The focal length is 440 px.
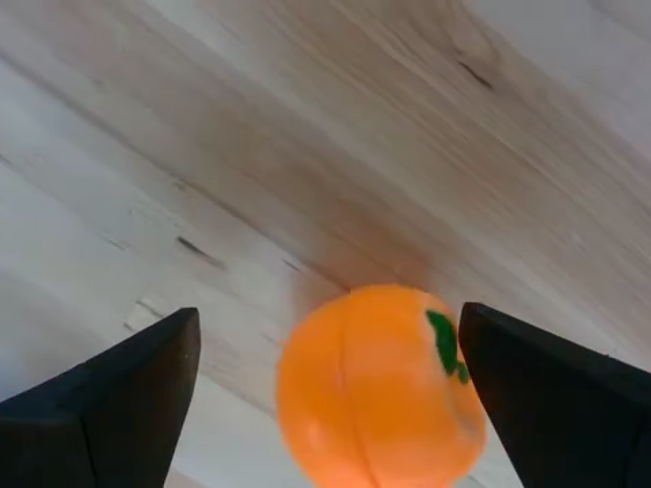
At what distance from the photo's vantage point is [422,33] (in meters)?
0.111

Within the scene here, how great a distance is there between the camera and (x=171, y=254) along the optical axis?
130 millimetres

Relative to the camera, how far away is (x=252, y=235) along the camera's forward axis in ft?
0.421

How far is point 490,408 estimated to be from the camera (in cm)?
9.6

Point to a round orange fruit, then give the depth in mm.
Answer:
[377, 387], 98 mm

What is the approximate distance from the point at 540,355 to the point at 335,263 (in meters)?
0.064

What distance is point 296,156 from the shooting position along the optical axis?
0.395 feet

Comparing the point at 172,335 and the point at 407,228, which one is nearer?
the point at 172,335

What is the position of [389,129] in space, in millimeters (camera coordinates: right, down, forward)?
(17, -30, 118)

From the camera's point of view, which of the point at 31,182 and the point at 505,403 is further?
the point at 31,182

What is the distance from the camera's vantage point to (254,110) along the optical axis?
11.6 centimetres

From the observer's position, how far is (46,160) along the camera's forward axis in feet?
0.395

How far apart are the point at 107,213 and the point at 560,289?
5.34 inches

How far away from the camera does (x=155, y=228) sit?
12.7 cm

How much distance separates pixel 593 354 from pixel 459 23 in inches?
3.15

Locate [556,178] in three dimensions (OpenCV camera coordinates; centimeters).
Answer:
(6.1, -1.8, 12.3)

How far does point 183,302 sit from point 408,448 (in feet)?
0.258

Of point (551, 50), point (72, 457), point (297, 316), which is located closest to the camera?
point (72, 457)
